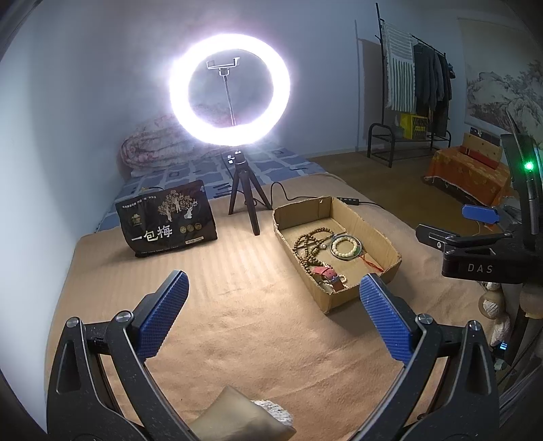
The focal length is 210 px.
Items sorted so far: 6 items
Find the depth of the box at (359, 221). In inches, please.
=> 16.9 inches.
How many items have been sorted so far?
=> 6 items
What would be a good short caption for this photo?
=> Robot grippers at a ring-lit table
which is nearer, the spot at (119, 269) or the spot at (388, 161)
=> The spot at (119, 269).
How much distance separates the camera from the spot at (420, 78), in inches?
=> 56.2 inches.
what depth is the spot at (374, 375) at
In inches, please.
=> 8.0 inches.
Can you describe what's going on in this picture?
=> Robot arms with blue-padded grippers are positioned around a tan-covered table holding a black package, a cardboard box of beaded jewelry and a glowing ring light on a tripod, with a clothes rack in the background.
